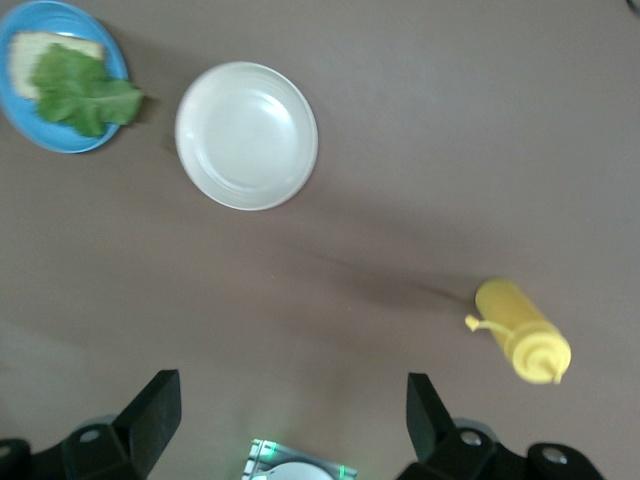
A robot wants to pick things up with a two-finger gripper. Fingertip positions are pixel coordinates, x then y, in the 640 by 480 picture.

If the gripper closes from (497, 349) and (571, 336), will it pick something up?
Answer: Yes

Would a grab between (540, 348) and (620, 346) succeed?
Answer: No

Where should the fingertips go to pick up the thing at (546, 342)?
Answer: [[503, 373], [558, 317]]

